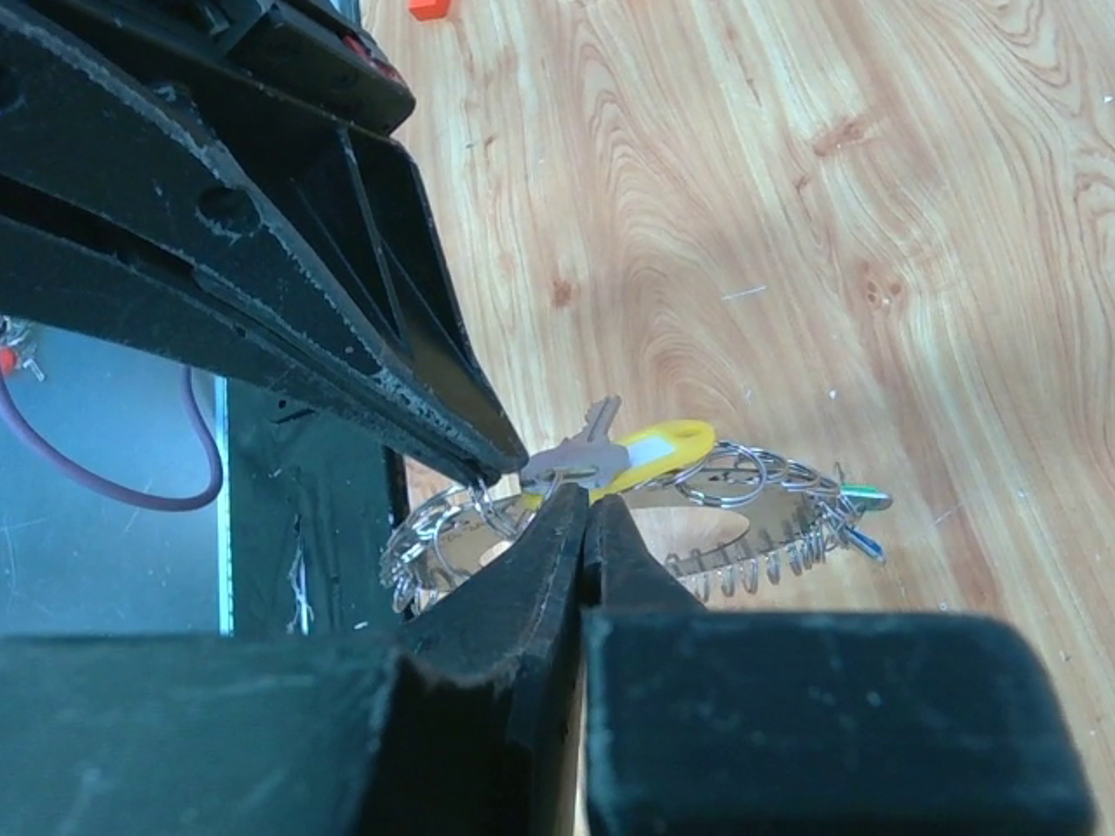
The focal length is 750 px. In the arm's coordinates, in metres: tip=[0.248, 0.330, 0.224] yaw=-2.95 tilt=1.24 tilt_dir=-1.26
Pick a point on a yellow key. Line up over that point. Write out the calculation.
Yellow key: pixel (664, 444)
Going straight down, the gripper lands at: (767, 600)
Offset right in the image ≈ 0.009 m (measured in the arm's xy plane; from this camera angle, the point appears left of the landing spot)
Offset up in the image ≈ 0.019 m
Image right, in the arm's axes = (cos(yaw), sin(yaw)) = (cos(-2.95), sin(-2.95)) = (-0.982, -0.190)
Image up, in the arm's axes = (-sin(yaw), cos(yaw)) = (0.190, -0.982)
Move = offset right · image right + offset up · image up = 0.009 · (-0.982, -0.190) + 0.019 · (0.190, -0.982) = (-0.005, -0.020) m
Goal = tip + move = (0.248, 0.330) + (-0.005, -0.020) = (0.243, 0.310) m
Distance to move = √((-0.005)² + (-0.020)²) = 0.021 m
Lined up already (within 0.02 m)? 0.021 ≥ 0.02, so no
